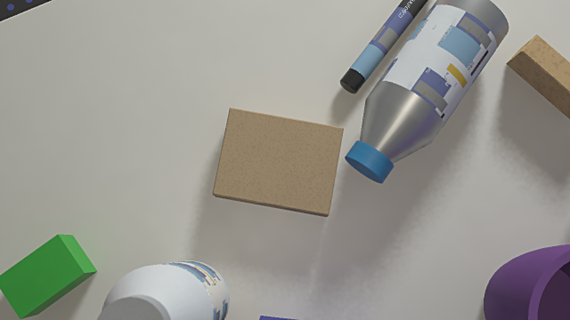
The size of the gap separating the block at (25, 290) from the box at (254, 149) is 94 mm.
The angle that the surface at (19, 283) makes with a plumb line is 90 degrees.
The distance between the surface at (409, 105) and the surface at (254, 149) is 104 mm.
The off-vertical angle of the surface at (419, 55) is 57 degrees.
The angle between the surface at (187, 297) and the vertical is 23 degrees.
